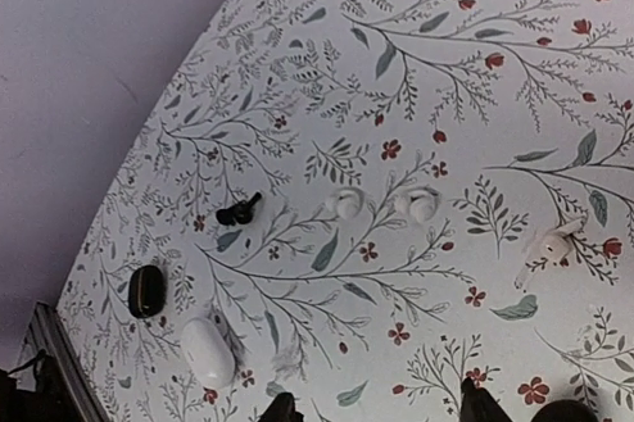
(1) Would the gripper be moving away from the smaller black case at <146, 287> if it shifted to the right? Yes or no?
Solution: Yes.
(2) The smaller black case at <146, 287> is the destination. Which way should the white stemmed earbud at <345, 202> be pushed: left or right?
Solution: Left.
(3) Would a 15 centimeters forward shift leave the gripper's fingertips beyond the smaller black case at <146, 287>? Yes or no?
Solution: No.
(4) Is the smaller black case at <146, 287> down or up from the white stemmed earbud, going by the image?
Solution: Down.
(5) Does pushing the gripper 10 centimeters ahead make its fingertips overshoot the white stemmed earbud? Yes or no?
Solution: No.
